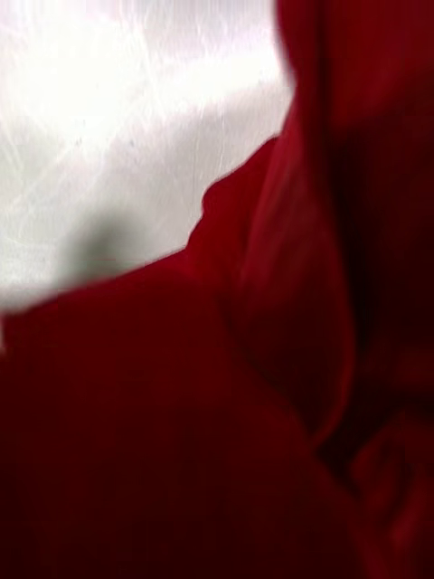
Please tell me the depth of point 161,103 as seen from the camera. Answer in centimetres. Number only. 6.4
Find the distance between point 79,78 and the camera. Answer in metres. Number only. 0.064
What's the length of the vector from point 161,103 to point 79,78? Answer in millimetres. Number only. 16
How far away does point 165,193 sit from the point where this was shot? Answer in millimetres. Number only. 71
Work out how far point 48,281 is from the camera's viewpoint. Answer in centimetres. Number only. 8.3
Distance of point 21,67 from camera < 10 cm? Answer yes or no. yes
